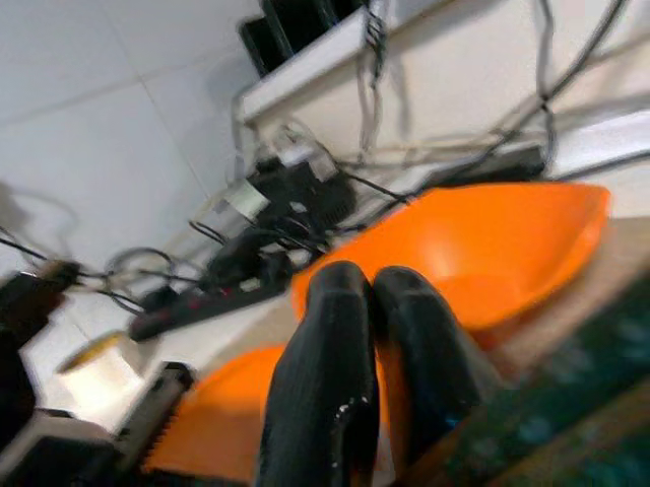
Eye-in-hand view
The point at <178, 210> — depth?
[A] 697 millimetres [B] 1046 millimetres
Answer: A
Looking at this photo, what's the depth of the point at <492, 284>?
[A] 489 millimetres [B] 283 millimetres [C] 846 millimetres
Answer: B
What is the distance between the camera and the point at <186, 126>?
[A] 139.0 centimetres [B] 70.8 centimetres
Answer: B
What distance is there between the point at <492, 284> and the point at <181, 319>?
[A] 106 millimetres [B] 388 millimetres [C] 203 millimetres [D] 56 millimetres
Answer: B
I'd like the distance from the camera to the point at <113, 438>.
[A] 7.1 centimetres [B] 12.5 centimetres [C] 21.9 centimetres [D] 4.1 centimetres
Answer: B
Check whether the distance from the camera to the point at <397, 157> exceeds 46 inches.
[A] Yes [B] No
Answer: B
